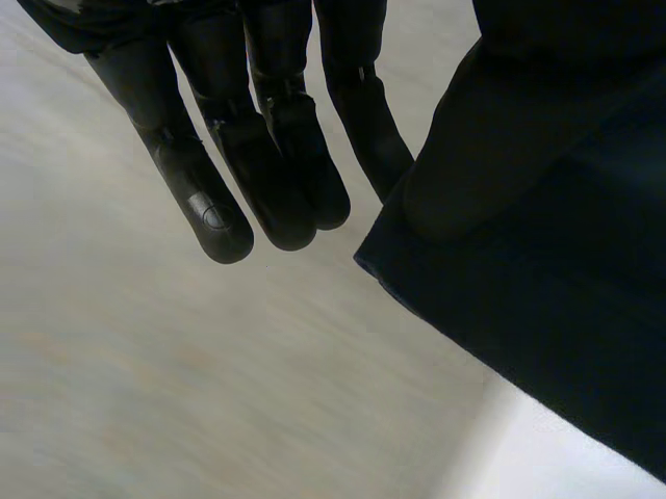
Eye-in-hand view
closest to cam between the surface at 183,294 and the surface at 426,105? The surface at 183,294.
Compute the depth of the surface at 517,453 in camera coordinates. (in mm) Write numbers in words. Four hundred seventy-three millimetres.
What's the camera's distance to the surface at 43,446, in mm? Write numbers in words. Five hundred twenty-six millimetres.
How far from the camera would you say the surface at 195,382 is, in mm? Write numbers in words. Five hundred sixty-five millimetres.
